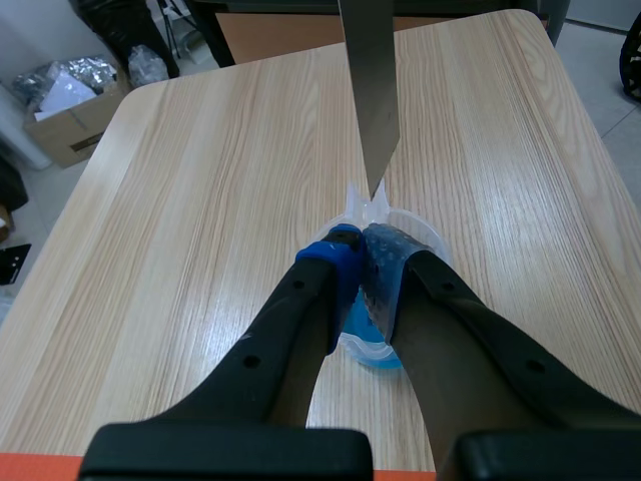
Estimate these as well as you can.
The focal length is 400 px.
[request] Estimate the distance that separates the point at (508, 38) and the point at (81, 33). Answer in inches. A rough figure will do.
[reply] approx. 95 in
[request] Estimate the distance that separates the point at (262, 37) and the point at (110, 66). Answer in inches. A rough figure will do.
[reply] approx. 59 in
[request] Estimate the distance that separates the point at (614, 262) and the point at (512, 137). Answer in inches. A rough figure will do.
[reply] approx. 6 in
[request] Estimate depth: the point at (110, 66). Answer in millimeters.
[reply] approx. 1979 mm
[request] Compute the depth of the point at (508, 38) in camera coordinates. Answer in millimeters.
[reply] approx. 478 mm
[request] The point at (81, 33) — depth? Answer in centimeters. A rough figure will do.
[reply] approx. 210 cm
